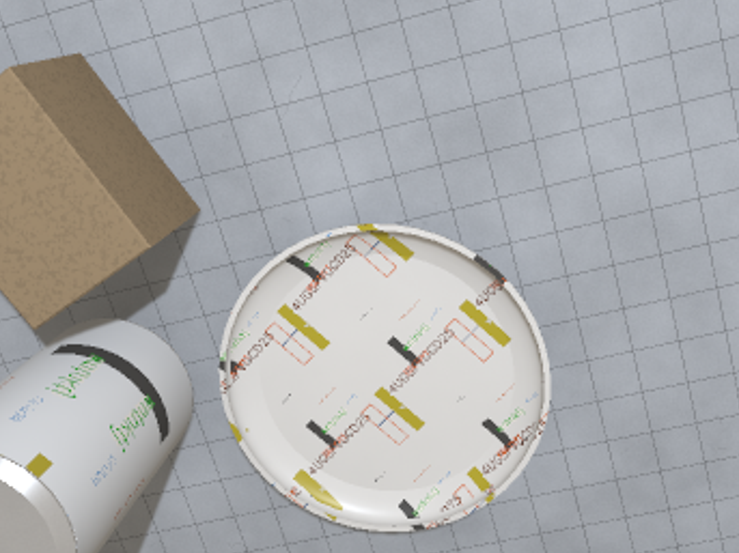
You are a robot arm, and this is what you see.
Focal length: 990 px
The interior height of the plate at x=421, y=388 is 0.009 meters.
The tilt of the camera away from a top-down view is 19°.
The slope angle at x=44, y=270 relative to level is 0°.
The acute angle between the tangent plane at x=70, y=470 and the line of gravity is 0°.
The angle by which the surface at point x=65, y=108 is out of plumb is 0°.
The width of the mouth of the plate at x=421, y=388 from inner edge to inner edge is 0.129 meters.
